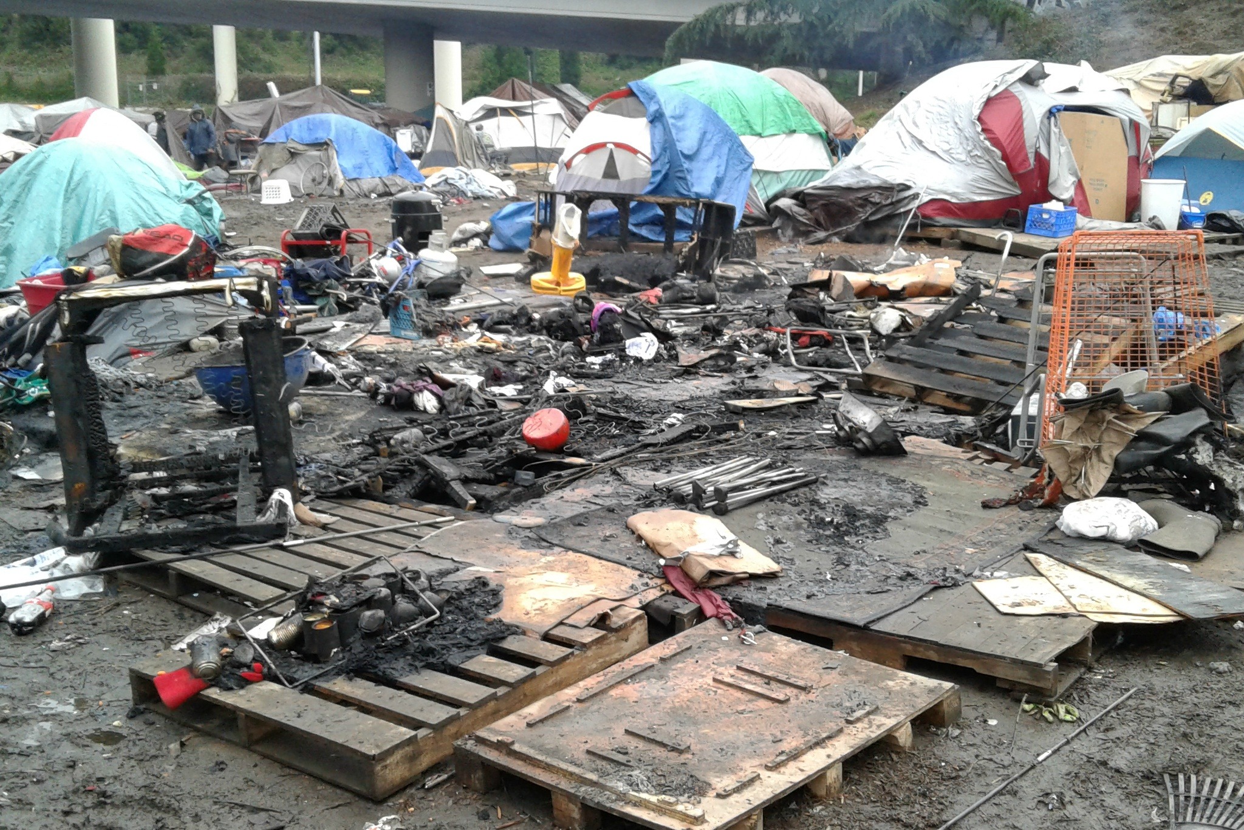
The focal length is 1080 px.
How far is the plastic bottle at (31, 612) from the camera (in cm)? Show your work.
Endpoints: (8, 623), (54, 588)
True span ≈ 25.6 cm
Span in pixels = √((54 - 8)² + (623 - 588)²) = 58 px
Depth = focal length · true span / span in pixels = 1080 · 25.6 / 58 = 476.7 cm
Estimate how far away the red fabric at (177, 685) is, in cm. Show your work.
Endpoints: (164, 703), (202, 678)
True span ≈ 16.8 cm
Span in pixels = √((202 - 164)² + (703 - 678)²) = 45 px
Depth = focal length · true span / span in pixels = 1080 · 16.8 / 45 = 403.2 cm
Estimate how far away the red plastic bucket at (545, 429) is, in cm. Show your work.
Endpoints: (521, 429), (569, 429)
True span ≈ 30.7 cm
Span in pixels = 569 - 521 = 48 px
Depth = focal length · true span / span in pixels = 1080 · 30.7 / 48 = 690.8 cm
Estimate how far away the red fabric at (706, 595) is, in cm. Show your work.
Endpoints: (666, 565), (729, 621)
True span ≈ 37.1 cm
Span in pixels = √((729 - 666)² + (621 - 565)²) = 84 px
Depth = focal length · true span / span in pixels = 1080 · 37.1 / 84 = 477.0 cm
